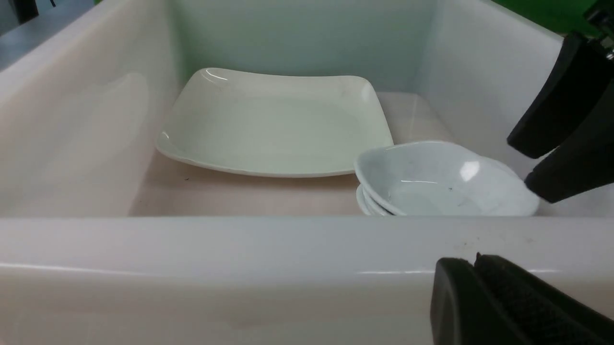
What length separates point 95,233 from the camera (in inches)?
5.45

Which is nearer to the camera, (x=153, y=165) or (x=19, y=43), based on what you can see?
(x=153, y=165)

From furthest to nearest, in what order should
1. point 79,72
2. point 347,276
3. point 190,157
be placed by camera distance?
point 190,157, point 79,72, point 347,276

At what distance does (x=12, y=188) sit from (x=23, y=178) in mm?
10

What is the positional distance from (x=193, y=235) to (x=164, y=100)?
0.379 metres

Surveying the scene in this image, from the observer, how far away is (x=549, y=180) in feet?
0.736

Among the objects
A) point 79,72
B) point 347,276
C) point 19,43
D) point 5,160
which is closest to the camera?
point 347,276

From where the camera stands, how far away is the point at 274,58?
0.586m

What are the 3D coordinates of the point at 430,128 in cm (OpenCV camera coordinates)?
(14.6, -6.0, 52.5)

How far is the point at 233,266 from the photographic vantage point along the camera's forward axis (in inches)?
5.12

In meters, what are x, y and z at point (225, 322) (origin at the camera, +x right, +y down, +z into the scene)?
(-0.027, 0.046, 0.138)

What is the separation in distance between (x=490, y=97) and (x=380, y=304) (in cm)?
36.4

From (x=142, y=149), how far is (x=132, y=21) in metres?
0.115

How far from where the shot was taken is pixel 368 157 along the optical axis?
0.361 metres

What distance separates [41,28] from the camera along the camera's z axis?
2.171 ft

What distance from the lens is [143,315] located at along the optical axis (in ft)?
0.446

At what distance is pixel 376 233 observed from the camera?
0.457 ft

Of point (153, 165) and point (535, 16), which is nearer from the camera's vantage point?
point (153, 165)

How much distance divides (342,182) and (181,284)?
0.983 ft

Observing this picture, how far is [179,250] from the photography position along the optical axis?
0.134 meters

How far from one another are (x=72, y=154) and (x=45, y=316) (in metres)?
0.169

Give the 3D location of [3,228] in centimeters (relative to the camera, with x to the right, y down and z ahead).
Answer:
(-9.8, 1.6, 13.9)

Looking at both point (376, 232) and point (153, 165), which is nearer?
point (376, 232)
